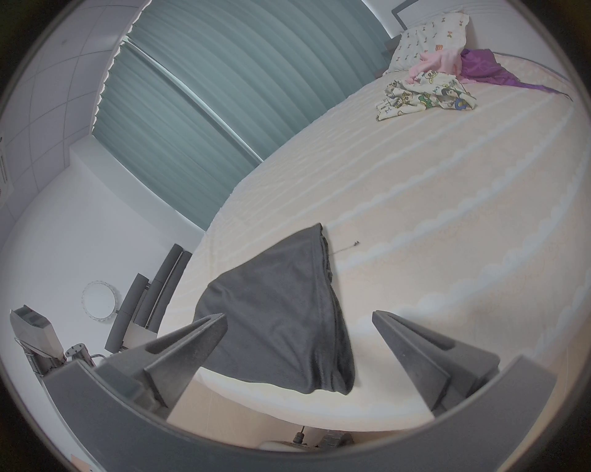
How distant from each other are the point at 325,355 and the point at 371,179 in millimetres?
254

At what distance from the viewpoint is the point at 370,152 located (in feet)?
0.952

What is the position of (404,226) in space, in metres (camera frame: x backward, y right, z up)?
(-0.159, 0.123, 0.012)

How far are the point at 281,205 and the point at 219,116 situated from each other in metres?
1.579

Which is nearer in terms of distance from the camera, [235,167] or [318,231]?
[318,231]

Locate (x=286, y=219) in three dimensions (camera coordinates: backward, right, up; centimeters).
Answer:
(-35.2, -1.9, 3.8)

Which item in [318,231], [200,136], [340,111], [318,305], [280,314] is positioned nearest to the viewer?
[318,305]

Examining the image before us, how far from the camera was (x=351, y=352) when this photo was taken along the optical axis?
0.115 m

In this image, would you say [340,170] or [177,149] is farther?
[177,149]

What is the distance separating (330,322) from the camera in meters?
0.135

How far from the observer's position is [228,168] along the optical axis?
5.534ft

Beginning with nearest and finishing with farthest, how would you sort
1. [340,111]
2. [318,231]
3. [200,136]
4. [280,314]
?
[280,314]
[318,231]
[340,111]
[200,136]

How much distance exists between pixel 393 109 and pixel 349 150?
0.174m

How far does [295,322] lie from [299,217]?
21.1 centimetres

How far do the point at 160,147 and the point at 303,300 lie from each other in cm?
238.4

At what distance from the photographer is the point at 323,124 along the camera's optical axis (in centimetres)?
75.0

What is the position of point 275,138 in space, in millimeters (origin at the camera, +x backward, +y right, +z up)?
(-1450, -201, 989)

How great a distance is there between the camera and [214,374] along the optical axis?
203 mm

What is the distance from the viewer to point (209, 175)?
5.740ft

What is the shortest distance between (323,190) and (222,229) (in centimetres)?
58.7

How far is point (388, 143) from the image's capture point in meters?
0.267

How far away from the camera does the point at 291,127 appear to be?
54.12 inches

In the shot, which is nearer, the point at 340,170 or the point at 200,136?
the point at 340,170
